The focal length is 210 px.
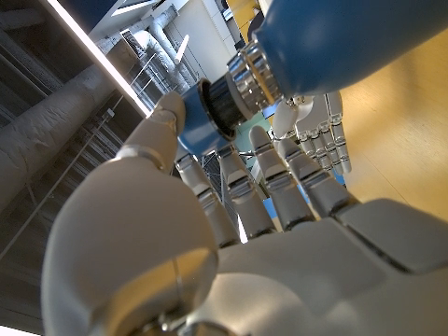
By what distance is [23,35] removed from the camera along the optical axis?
9.149 feet

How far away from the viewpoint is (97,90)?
2640mm

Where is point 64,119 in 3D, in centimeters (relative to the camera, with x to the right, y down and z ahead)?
(-163.8, -45.1, 202.6)

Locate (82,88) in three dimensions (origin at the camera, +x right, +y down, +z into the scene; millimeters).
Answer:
(-1712, -870, 2415)

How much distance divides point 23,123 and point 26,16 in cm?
211.2

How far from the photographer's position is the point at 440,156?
41.1cm

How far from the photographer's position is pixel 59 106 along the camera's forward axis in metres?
2.038

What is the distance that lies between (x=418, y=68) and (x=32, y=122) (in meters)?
2.432

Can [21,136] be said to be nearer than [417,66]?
No

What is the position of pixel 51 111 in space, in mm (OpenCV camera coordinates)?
(-1696, -508, 1933)

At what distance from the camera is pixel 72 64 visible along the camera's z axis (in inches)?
133.63

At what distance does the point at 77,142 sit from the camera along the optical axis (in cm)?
298.9

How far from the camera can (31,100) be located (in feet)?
8.549

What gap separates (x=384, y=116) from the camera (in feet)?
1.766

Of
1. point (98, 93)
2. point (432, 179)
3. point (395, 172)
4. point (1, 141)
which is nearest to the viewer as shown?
point (432, 179)

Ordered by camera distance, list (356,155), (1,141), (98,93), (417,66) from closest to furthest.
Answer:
1. (417,66)
2. (356,155)
3. (1,141)
4. (98,93)

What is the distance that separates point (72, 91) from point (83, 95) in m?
0.124

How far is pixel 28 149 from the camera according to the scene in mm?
1580

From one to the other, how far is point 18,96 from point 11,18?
0.933 meters

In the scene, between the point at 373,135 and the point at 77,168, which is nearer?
the point at 373,135

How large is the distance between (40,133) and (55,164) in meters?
1.101

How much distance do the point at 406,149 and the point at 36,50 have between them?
4.258 metres

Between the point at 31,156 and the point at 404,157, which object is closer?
the point at 404,157
